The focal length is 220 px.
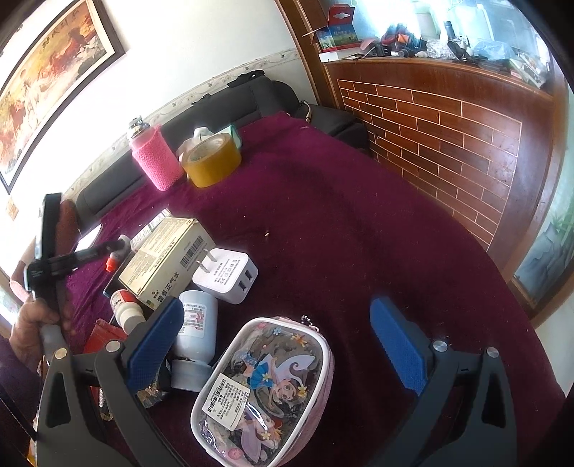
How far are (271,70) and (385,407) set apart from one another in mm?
1761

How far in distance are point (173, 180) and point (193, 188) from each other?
0.10 meters

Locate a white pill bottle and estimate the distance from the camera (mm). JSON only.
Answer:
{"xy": [197, 323], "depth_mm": 142}

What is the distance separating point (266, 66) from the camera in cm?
124.7

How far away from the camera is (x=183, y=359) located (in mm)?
126

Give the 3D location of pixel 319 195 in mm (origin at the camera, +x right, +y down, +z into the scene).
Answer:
(45, -42, 227)

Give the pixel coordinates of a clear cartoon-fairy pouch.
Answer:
(266, 388)

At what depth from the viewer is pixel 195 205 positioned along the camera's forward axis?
1.071 feet

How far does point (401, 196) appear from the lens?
7.12 inches

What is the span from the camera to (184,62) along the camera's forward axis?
106.7 cm

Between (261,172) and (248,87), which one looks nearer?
(261,172)

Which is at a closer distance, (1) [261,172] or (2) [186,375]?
(2) [186,375]

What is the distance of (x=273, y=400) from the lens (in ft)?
0.28

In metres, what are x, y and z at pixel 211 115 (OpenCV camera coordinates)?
(-0.414, -0.757, 1.204)

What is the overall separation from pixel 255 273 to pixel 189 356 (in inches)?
3.38

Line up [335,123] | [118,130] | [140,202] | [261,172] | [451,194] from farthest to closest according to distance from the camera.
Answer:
[118,130], [335,123], [451,194], [140,202], [261,172]

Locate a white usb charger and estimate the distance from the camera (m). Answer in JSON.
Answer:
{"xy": [226, 275], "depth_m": 0.168}

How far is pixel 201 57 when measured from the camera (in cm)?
108.5

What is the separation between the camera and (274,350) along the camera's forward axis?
0.11 meters
